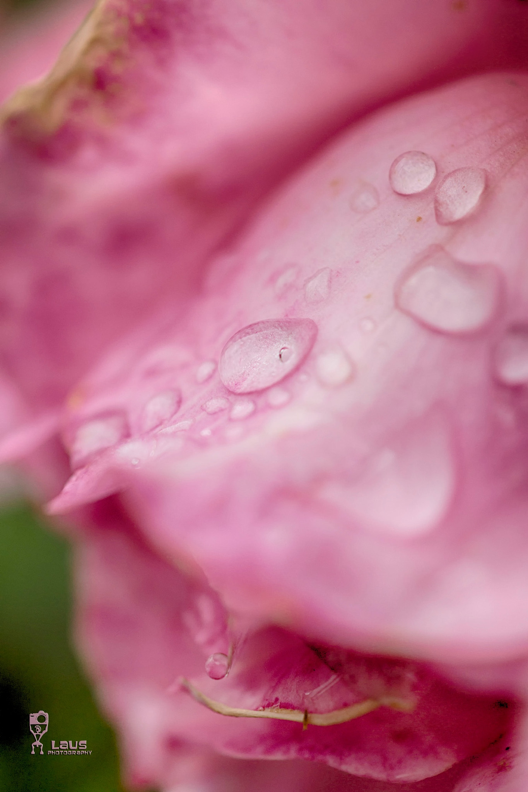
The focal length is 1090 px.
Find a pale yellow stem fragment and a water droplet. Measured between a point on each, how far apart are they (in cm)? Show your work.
Pale yellow stem fragment: at (300, 713), depth ~ 8.2 cm
Water droplet: at (404, 482), depth ~ 7.0 cm
Gap across the image ~ 1.9 cm
Depth gap = 8.2 - 7.0 = 1.2 cm
Distance = sqrt(gap across the image**2 + depth gap**2) = sqrt(1.9**2 + 1.2**2) = 2.2 cm
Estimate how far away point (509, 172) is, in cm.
7.9
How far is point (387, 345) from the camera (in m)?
0.07
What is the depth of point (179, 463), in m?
0.07
